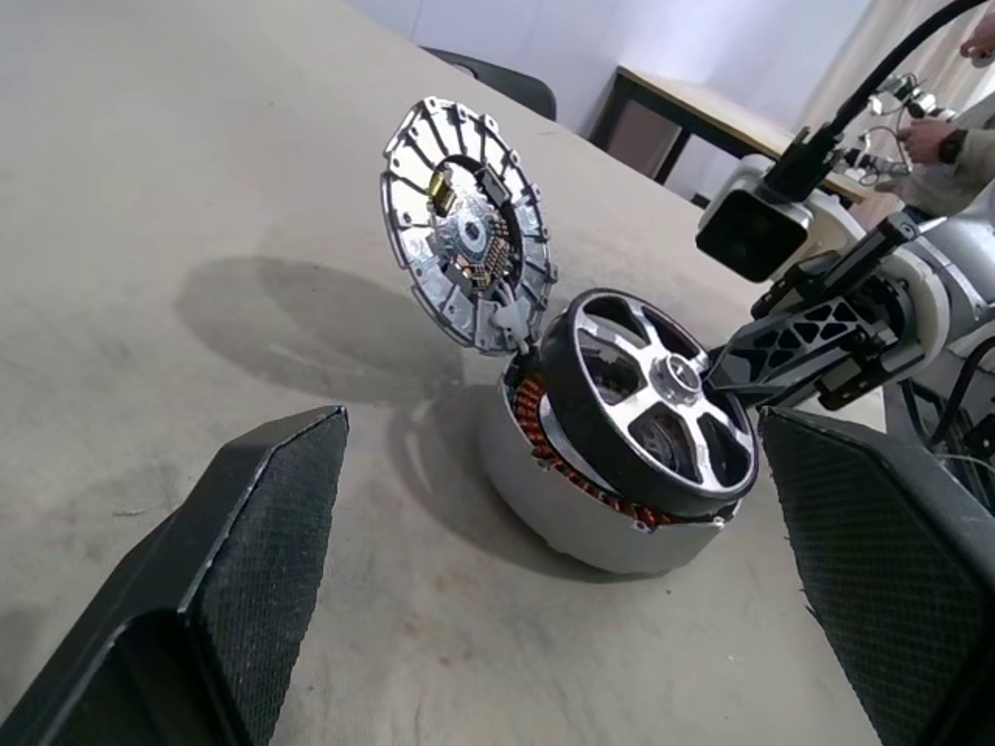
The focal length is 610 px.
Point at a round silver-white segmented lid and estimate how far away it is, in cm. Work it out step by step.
Position in the image: (468, 246)
Endpoints: (436, 99), (496, 354)
Size in pixels = √((496 − 436)² + (354 − 99)²) = 262 px
True size ≈ 7.9 cm
Depth = focal length × true size ÷ size in pixels = 610 × 7.9 ÷ 262 = 18.4 cm
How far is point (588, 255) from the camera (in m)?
0.407
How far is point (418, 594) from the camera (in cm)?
15.6
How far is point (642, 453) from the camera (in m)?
0.168
